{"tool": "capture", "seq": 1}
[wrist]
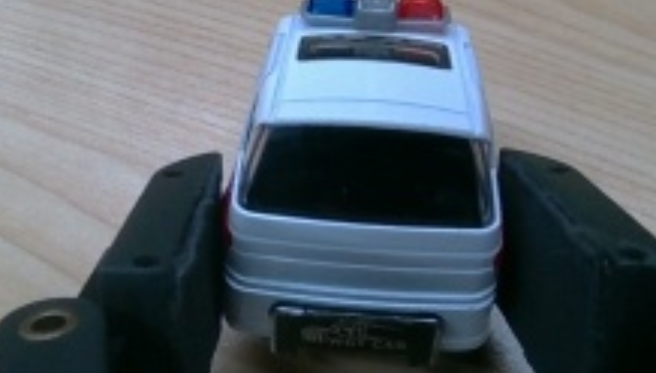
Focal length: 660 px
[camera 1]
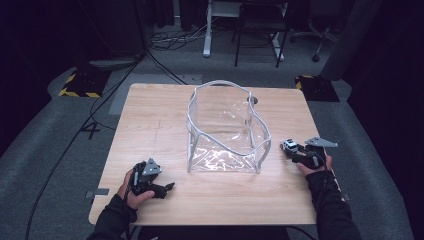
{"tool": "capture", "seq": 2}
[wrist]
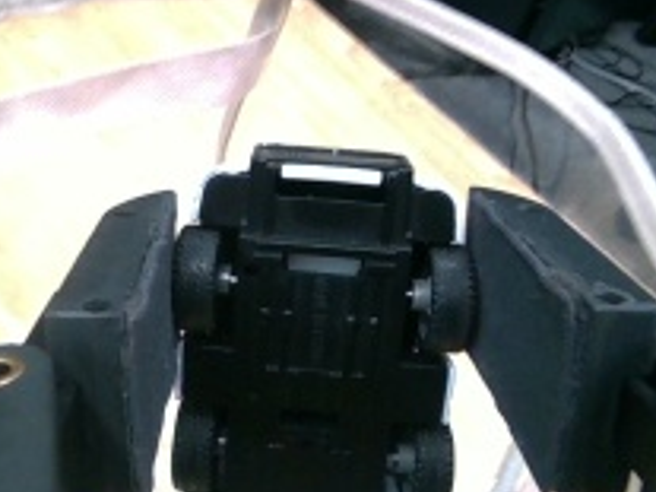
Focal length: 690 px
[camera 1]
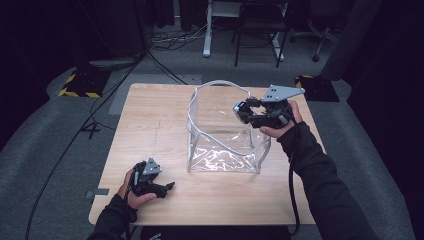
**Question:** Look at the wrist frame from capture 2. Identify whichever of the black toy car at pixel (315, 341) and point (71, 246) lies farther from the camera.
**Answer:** point (71, 246)

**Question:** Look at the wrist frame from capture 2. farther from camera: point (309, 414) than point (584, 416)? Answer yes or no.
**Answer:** yes

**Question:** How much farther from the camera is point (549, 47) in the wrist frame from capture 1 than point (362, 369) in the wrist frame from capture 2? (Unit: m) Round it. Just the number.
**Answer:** 0.05

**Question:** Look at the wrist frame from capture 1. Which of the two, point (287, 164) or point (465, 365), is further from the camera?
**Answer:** point (465, 365)

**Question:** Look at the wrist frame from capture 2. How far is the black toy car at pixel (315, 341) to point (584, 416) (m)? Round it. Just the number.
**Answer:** 0.04

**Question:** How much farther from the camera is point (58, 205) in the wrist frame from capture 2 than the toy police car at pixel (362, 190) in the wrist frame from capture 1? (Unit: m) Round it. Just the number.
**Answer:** 0.32

